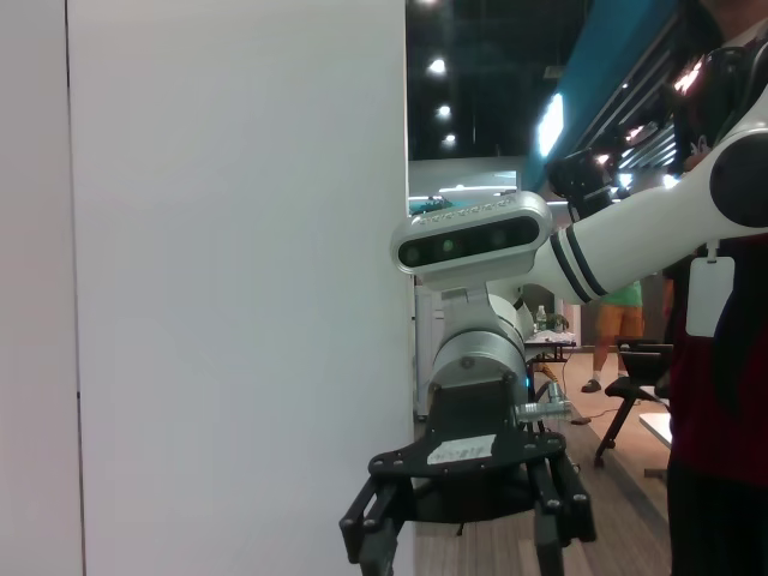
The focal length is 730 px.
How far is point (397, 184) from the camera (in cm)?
76.9
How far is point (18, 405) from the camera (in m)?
0.823
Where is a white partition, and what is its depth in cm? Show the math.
Location: (240, 289)
Edges: (78, 291), (409, 282)
Size in pixels = √((409 − 78)² + (291 − 282)²) = 331 px
Real size ≈ 38.4 cm
Depth = focal length × real size ÷ size in pixels = 730 × 38.4 ÷ 331 = 84.7 cm
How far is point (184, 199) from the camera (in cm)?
81.5
